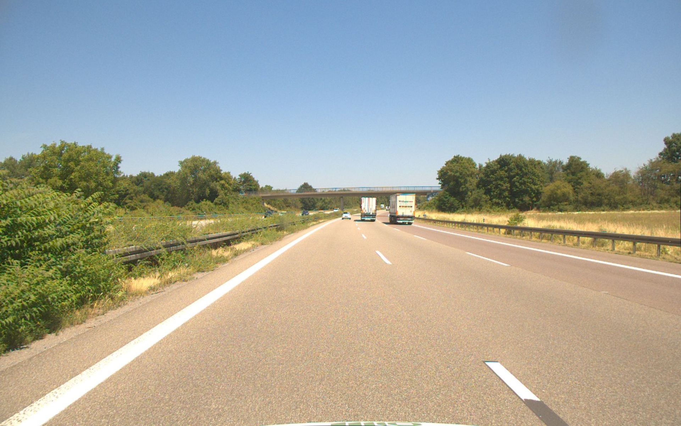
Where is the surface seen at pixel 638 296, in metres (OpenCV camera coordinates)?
(5.82, 1.64, 11.39)

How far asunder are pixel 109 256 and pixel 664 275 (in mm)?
13967

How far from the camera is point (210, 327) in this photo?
764cm

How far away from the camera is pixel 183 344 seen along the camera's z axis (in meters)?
6.69

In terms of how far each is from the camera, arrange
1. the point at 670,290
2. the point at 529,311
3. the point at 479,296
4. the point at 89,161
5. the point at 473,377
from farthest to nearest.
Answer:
the point at 89,161, the point at 670,290, the point at 479,296, the point at 529,311, the point at 473,377

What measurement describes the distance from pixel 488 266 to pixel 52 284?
1308 centimetres

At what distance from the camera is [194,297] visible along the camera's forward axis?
1036cm

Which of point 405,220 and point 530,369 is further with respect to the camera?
point 405,220

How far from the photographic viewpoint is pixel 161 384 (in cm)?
512

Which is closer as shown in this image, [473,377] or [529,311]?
[473,377]

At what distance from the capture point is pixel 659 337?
24.6 feet

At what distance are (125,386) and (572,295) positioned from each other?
9.00 metres

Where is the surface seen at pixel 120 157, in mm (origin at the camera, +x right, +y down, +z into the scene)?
(-24539, -5435, 62371)

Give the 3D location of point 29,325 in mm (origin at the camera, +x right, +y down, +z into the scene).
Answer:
(-3721, 1297, 6740)

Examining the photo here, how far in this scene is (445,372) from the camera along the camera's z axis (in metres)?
5.61

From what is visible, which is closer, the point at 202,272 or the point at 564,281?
the point at 564,281

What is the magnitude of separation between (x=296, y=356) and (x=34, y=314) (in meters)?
3.13

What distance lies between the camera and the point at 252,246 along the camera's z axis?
1003 inches

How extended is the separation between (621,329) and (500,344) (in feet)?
7.38

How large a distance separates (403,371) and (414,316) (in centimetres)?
304

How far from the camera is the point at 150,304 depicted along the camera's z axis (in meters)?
9.55

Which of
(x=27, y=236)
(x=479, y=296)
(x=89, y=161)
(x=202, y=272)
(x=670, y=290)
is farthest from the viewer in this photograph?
(x=89, y=161)

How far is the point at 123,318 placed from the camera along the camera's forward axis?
8227 millimetres
